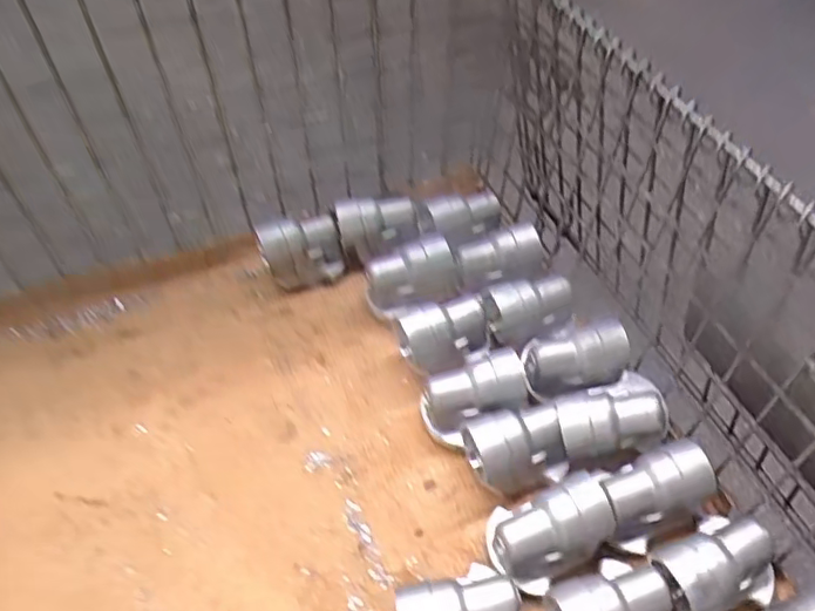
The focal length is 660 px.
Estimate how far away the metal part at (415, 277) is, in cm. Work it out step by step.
Endpoints: (366, 295), (454, 259)
Actual span ~ 13.8 cm
Span in pixels = sqrt((454 - 366)**2 + (295 - 259)**2) = 95 px
Depth = focal length * actual span / span in pixels = 660 * 13.8 / 95 = 95.9 cm
